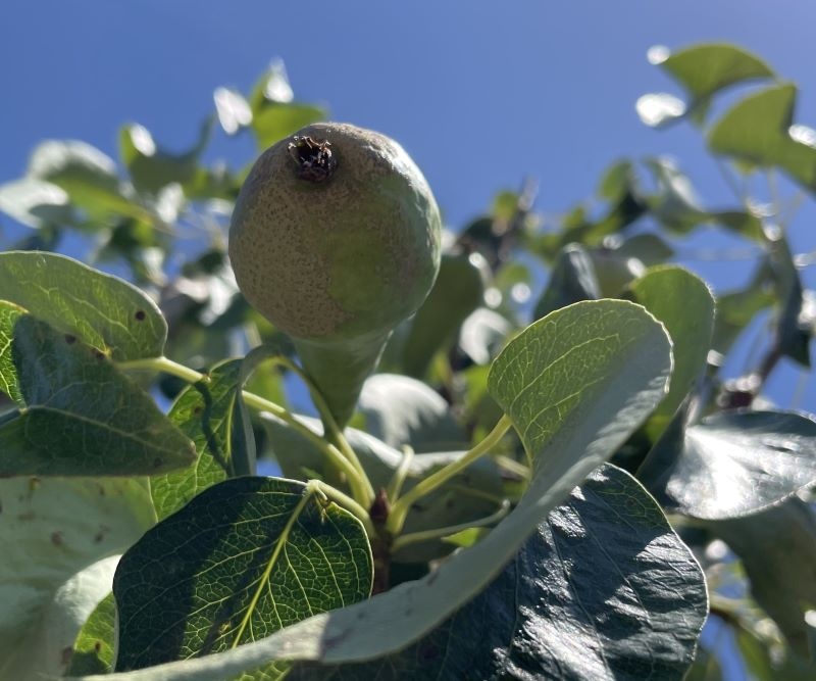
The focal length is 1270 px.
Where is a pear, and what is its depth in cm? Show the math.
Position in the image: (337, 248)
Edges: (330, 123), (340, 426)
Size in pixels = sqrt((340 - 330)^2 + (426 - 123)^2) = 303 px
True size ≈ 5.8 cm
Distance from the camera = focal length * true size / size in pixels = 1270 * 5.8 / 303 = 24.3 cm
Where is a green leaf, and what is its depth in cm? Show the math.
Position in the image: (236, 571)
Edges: (119, 616), (360, 524)
Size in pixels = sqrt((360 - 119)^2 + (616 - 524)^2) = 258 px
True size ≈ 4.8 cm
Distance from the camera = focal length * true size / size in pixels = 1270 * 4.8 / 258 = 23.6 cm
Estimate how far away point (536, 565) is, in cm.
22.9
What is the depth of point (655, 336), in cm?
20.9
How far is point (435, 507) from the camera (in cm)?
30.0
